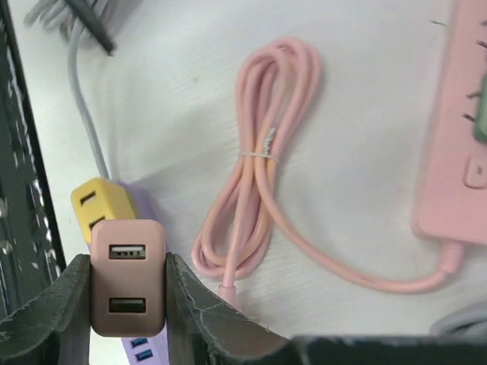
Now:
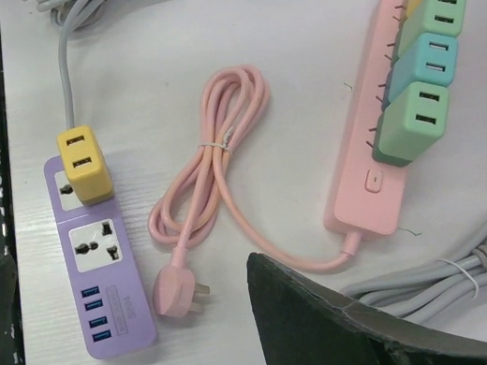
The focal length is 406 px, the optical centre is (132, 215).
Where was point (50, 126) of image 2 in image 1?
[82, 156]
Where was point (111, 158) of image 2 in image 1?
[146, 181]
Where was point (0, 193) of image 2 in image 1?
[49, 235]
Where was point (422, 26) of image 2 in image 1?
out of view
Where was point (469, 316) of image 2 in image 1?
out of view
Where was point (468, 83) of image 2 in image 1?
out of view
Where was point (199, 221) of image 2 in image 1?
[246, 249]
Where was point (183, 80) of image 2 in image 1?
[213, 69]
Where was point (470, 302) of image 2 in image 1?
out of view
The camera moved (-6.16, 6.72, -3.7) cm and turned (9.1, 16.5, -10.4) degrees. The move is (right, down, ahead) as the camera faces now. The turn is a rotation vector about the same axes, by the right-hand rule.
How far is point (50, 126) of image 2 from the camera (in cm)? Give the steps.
Same point in image 1: (82, 156)
Lens distortion: small
With the camera's turn undone = (82, 156) rotated by (-9.1, -16.5, 10.4) degrees = (-36, 199)
Parallax in x = -36 − 50 = -86 px
Pixels from centre = -36 − 132 = -168 px
Depth = (focal length × move right − pixels from centre × move ahead) ÷ parallax = (406 × (-6.16) − (-168) × (-3.7)) ÷ (-86) = (-2500.96 − 621.6) ÷ (-86) = -3122.56 ÷ (-86) = 36.3 cm
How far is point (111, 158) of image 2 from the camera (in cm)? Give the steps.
Same point in image 1: (146, 181)
Lens distortion: small
With the camera's turn undone = (146, 181) rotated by (-9.1, -16.5, 10.4) degrees = (27, 238)
Parallax in x = 27 − 111 = -84 px
Pixels from centre = 27 − 132 = -105 px
Depth = (focal length × move right − pixels from centre × move ahead) ÷ parallax = (406 × (-6.16) − (-105) × (-3.7)) ÷ (-84) = (-2500.96 − 388.5) ÷ (-84) = -2889.46 ÷ (-84) = 34.4 cm
